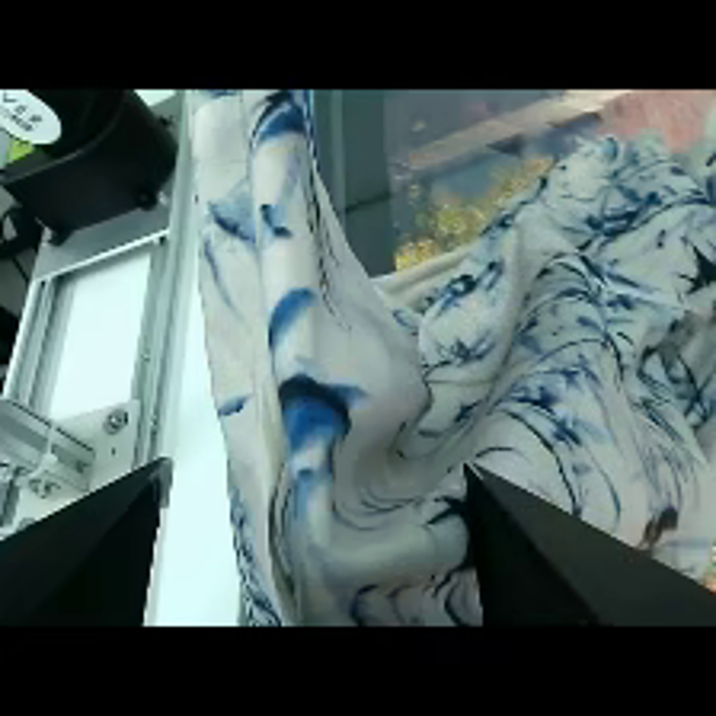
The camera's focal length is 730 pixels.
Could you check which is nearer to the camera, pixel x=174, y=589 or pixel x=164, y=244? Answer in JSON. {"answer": "pixel x=174, y=589"}
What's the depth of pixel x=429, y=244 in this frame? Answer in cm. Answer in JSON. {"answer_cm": 50.0}
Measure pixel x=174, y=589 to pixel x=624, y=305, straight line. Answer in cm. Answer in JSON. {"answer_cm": 31.3}
